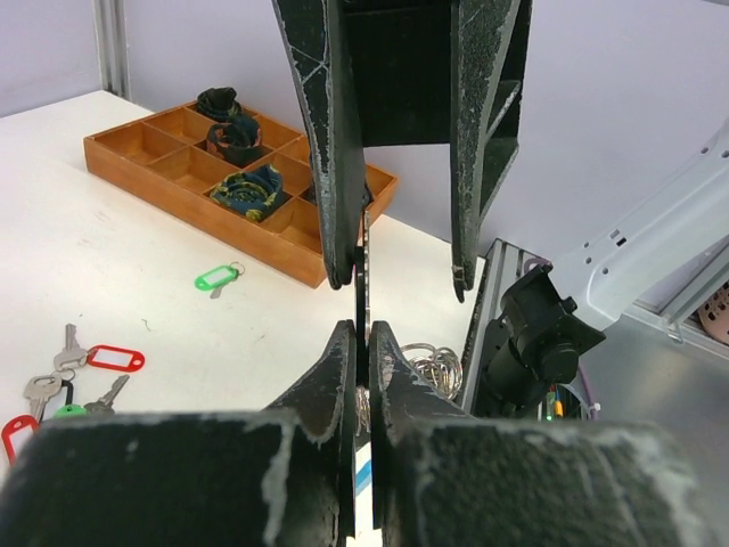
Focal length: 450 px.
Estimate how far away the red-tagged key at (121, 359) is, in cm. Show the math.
Physical size ≈ 4.7 cm
Endpoints: (87, 353), (143, 363)
Size in the image = √((143 − 87)² + (363 − 353)²) = 57 px
Distance = focal length × physical size / size in the image = 450 × 4.7 / 57 = 37.1 cm
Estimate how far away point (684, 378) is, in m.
0.605
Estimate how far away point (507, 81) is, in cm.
14.8
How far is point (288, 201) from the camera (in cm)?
56.8
